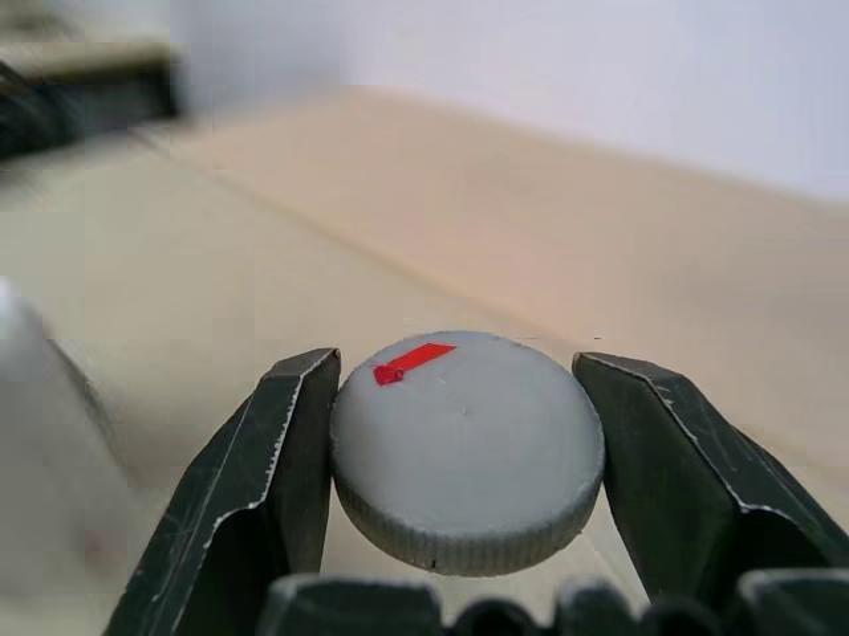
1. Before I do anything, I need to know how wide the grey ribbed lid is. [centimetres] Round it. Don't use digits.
Four centimetres
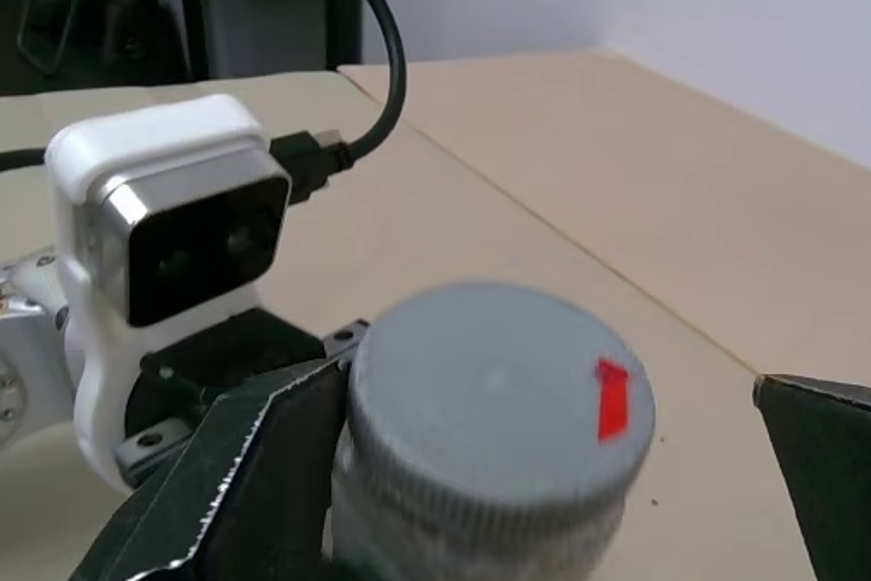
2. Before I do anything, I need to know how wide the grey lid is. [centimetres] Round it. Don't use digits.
Four centimetres
